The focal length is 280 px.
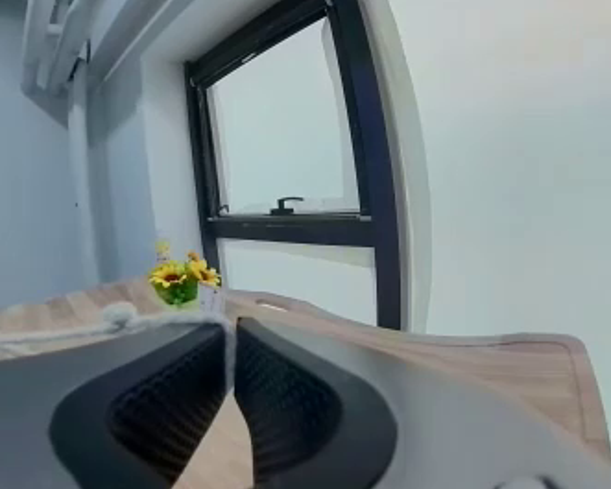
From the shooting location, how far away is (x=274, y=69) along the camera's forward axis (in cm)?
96.3

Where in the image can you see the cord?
[54,336]

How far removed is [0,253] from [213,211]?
154.1 centimetres

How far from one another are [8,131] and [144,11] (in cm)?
133.7

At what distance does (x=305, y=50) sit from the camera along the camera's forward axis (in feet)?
2.847

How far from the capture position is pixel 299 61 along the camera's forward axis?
895 millimetres

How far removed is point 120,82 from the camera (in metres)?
1.147

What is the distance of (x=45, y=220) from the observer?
1.398 m

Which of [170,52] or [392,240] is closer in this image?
[392,240]

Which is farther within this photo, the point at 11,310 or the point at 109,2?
the point at 109,2

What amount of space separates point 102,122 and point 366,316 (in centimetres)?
189.1

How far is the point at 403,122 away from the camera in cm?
79.3

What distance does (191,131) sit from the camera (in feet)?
4.018

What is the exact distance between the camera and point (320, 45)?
32.70 inches

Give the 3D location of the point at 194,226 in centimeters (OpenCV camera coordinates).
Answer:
(-54.6, -8.0, 131.5)

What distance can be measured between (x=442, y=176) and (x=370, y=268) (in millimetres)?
372

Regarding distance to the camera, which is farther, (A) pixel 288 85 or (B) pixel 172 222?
(B) pixel 172 222

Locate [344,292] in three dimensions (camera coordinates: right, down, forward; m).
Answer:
(0.143, 0.176, 1.061)
